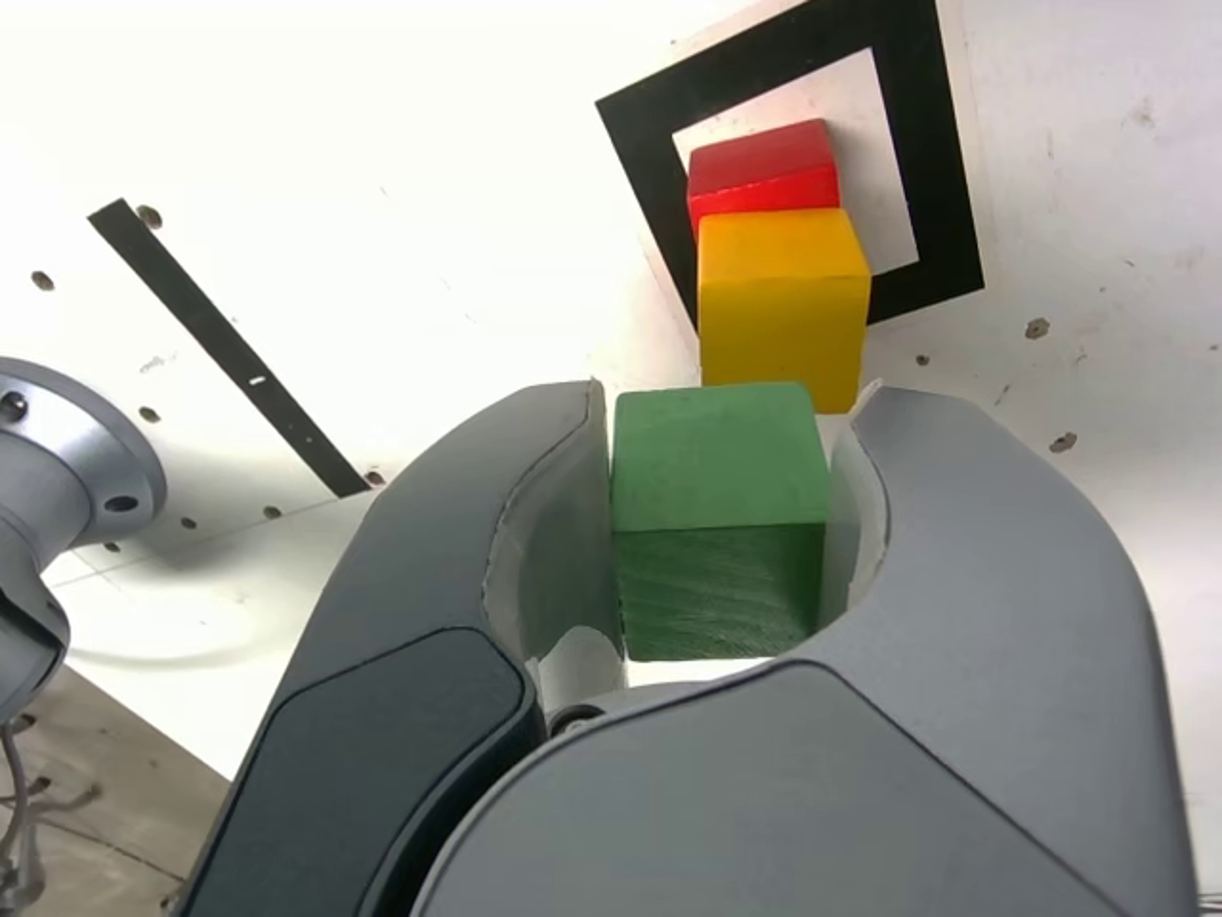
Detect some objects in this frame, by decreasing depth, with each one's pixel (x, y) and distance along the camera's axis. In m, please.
1. red block: [793, 167], 0.201 m
2. yellow block: [783, 295], 0.175 m

